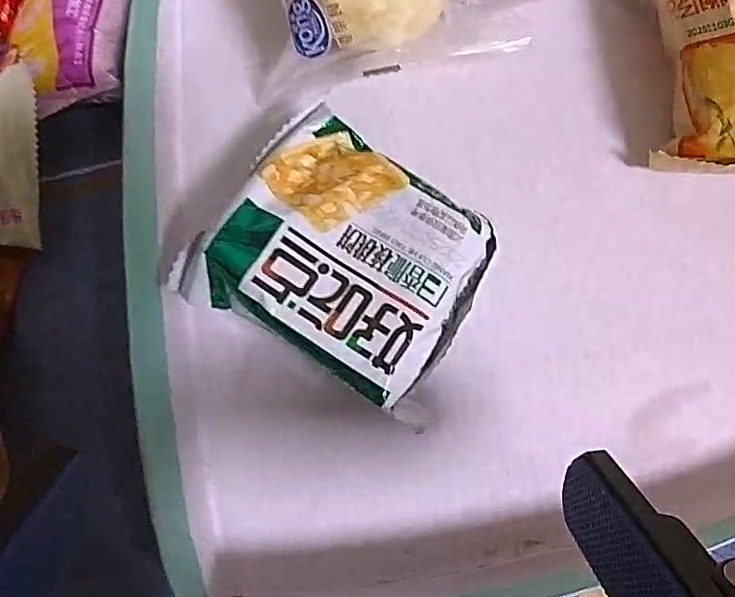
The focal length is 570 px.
**Is point 28,579 farther from the camera than point 32,243? Yes or no?**
no

**Say how far the orange packet @ 728,69 is from point 28,579. Use centimetres.**
about 20.7cm

**How much distance separates the camera from point 150,286, in centimetres?**
about 13.8cm

**Could you estimate how far the green-and-white packet @ 351,264 is from the camera, in centimetres?**
about 13.3cm

**Need depth of the orange packet @ 728,69 from the camera. Use centimetres.**
about 13.4cm

**is point 446,159 behind point 231,248 depth-wise
Yes or no?**
yes

**How far away from the viewer does point 165,234 sit, in centimetres?**
about 15.2cm

**Distance of point 681,489 from the lens, in centimetres?**
about 14.3cm

